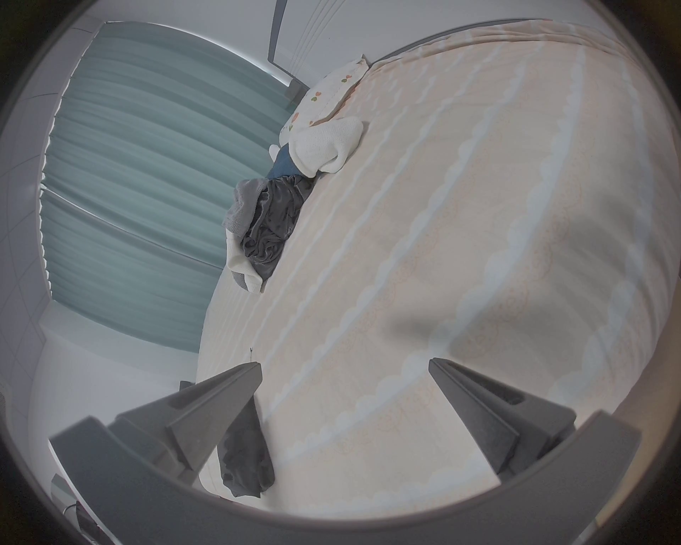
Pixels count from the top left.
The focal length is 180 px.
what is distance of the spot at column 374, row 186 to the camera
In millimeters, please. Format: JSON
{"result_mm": 219}
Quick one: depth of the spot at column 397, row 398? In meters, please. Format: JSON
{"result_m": 0.115}
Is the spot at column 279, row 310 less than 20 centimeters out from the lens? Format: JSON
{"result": false}
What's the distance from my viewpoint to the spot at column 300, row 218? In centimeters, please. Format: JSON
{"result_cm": 37.1}
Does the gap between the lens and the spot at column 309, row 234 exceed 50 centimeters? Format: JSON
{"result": false}
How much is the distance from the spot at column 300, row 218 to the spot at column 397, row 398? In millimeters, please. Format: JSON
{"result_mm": 351}
